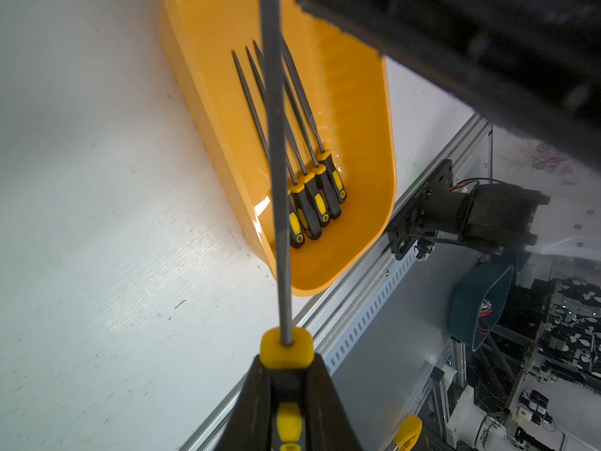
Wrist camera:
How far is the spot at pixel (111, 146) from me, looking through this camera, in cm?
approximately 16.1 cm
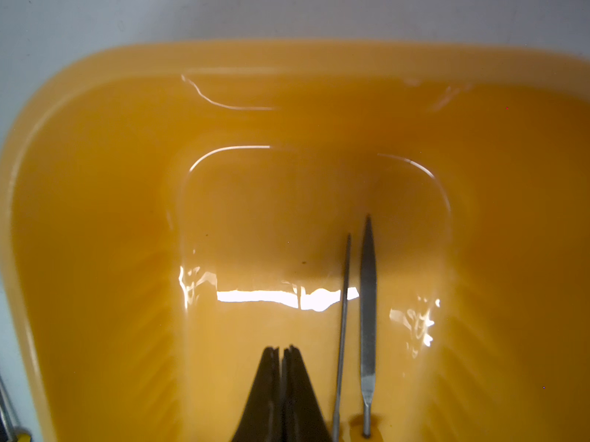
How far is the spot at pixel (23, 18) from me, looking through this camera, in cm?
approximately 10.5 cm
